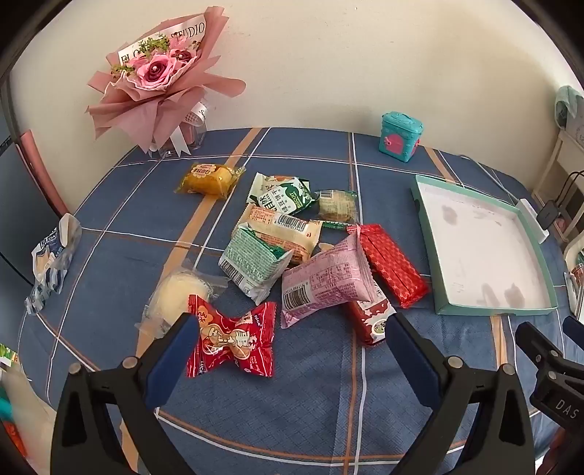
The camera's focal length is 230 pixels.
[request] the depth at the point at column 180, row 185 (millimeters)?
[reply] Somewhere near 324 mm.
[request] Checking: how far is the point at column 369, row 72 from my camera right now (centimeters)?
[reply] Depth: 35.4 cm.
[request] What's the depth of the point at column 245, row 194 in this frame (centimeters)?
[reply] Estimated at 34.0 cm.
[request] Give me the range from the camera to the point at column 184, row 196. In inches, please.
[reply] About 13.7 in.
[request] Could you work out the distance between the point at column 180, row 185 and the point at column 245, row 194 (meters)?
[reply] Around 0.111 m, point to point.
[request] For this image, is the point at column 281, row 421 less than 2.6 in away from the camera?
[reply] nope
